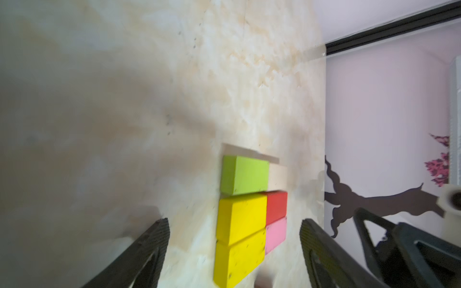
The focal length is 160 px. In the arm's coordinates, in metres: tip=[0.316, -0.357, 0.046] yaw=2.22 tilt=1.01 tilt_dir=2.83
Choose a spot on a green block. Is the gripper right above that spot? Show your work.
Green block: pixel (245, 172)
Going straight down, the gripper lands at: (197, 214)
Error right in the picture ≈ 0.040 m
Error up in the picture ≈ 0.024 m
Picture right, in the arm's axes = (cos(yaw), sin(yaw)) = (cos(2.22), sin(2.22)) = (-0.605, 0.797)
Picture up, in the arm's axes = (-sin(yaw), cos(yaw)) = (-0.797, -0.605)
Move = error right · picture right + error up · picture up = 0.040 · (-0.605, 0.797) + 0.024 · (-0.797, -0.605) = (-0.043, 0.017) m
Target = tip + move = (0.316, -0.357) + (-0.043, 0.017) = (0.273, -0.340) m
Length of the move = √((-0.043)² + 0.017²) = 0.046 m
Lined up (within 0.02 m)? 0.046 ≥ 0.02, so no
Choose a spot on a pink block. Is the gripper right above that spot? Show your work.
Pink block: pixel (276, 230)
Going straight down, the gripper lands at: (197, 214)
Error right in the picture ≈ 0.107 m
Error up in the picture ≈ -0.049 m
Picture right, in the arm's axes = (cos(yaw), sin(yaw)) = (cos(2.22), sin(2.22)) = (-0.605, 0.797)
Picture up, in the arm's axes = (-sin(yaw), cos(yaw)) = (-0.797, -0.605)
Move = error right · picture right + error up · picture up = 0.107 · (-0.605, 0.797) + (-0.049) · (-0.797, -0.605) = (-0.026, 0.115) m
Target = tip + move = (0.316, -0.357) + (-0.026, 0.115) = (0.290, -0.242) m
Length of the move = √((-0.026)² + 0.115²) = 0.118 m
Lined up (within 0.02 m)? 0.118 ≥ 0.02, so no
